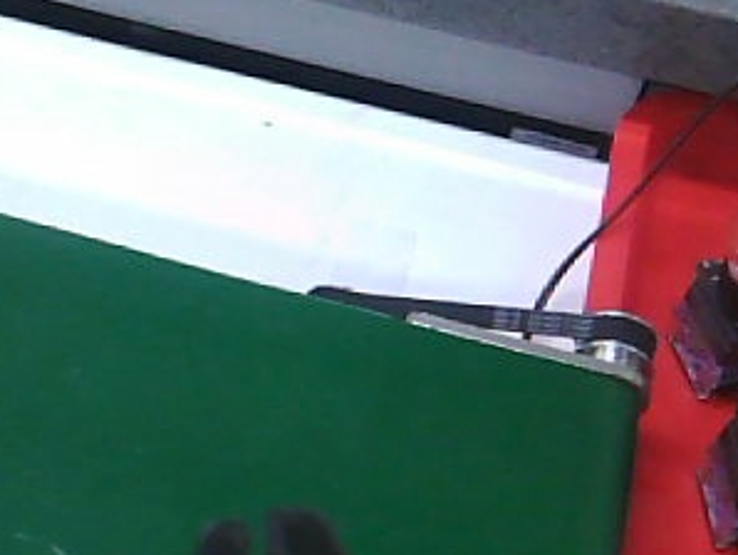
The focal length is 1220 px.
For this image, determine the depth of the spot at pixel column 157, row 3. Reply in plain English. The depth is 21.7 inches.
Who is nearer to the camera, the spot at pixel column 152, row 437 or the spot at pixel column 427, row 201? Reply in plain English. The spot at pixel column 152, row 437 sits closer.
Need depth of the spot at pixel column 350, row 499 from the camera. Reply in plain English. 14.1 inches or so.
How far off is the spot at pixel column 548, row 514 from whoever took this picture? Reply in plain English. About 14.3 inches from the camera.
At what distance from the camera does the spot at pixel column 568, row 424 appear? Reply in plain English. Around 15.1 inches.
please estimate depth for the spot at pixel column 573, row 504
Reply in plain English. About 14.4 inches from the camera.
